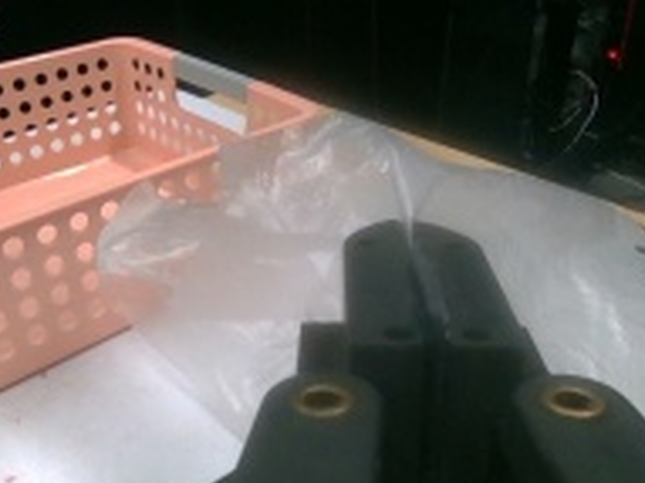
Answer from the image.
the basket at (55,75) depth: 20 in.
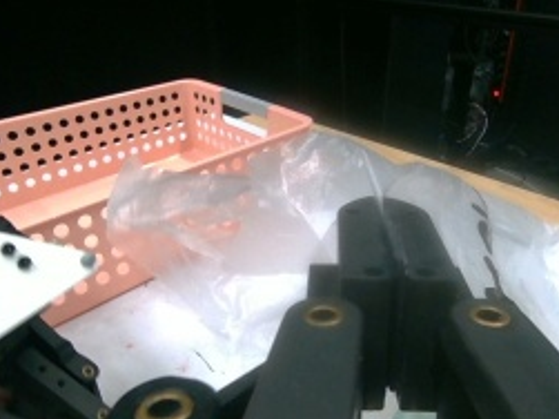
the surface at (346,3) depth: 54 in.
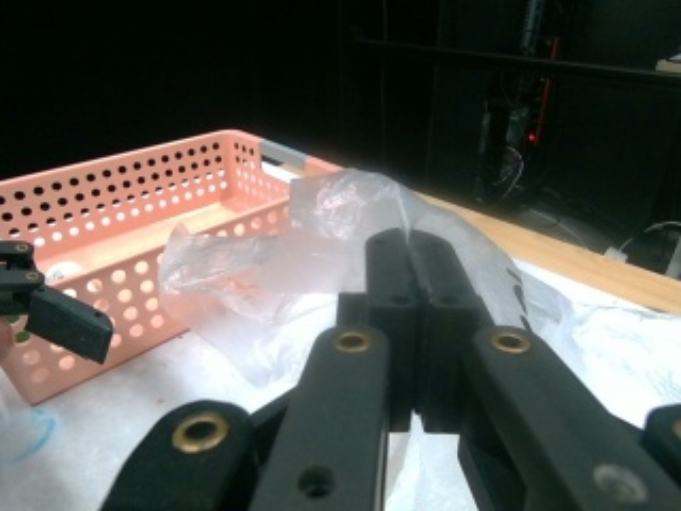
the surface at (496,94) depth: 73 in.
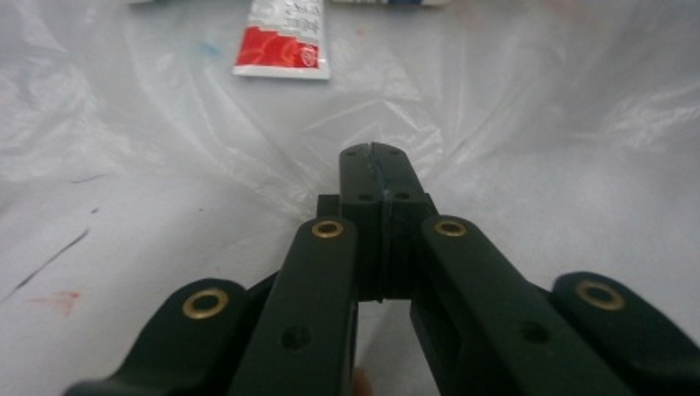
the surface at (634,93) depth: 5 in.
